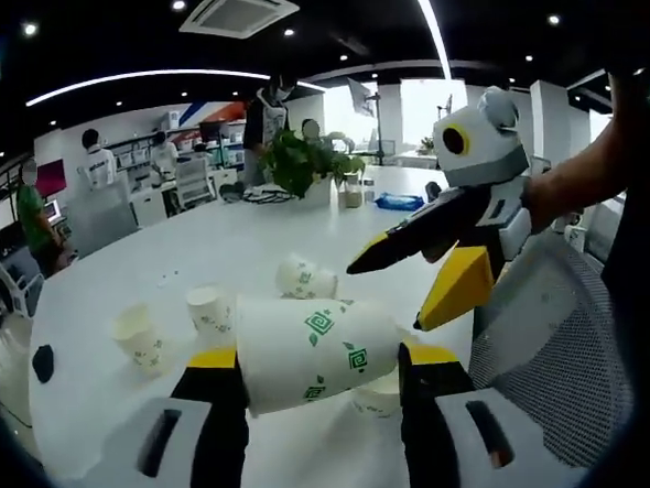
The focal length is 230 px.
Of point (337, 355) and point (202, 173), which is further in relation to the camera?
point (202, 173)

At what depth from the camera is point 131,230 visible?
108.5cm

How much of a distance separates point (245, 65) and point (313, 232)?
4974mm

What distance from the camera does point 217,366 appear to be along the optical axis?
3.19 inches

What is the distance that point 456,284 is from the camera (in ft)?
0.332

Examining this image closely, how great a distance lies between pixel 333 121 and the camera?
5.642m

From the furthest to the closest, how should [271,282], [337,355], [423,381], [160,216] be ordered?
1. [160,216]
2. [271,282]
3. [337,355]
4. [423,381]

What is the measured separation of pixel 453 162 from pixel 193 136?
6.116 metres

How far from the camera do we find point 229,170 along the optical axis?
3061mm

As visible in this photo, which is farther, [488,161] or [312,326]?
[488,161]

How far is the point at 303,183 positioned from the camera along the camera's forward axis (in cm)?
81.8

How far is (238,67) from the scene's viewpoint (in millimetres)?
3537

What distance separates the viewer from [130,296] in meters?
0.381

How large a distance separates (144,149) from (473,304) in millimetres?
5702

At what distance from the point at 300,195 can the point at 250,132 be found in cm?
96.9

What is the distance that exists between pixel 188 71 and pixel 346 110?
4.051m

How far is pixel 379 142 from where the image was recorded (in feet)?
6.993

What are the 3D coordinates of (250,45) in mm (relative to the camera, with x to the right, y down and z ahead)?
(-1279, -3448, 2790)

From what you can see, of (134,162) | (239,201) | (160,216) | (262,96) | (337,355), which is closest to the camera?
(337,355)

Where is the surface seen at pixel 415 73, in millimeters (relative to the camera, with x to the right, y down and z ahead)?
(2229, -4079, 4166)

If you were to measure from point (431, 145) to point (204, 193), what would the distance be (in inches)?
149.56

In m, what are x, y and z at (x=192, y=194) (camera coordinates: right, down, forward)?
(-1.733, -0.638, 2.636)

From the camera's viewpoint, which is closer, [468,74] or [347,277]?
[347,277]
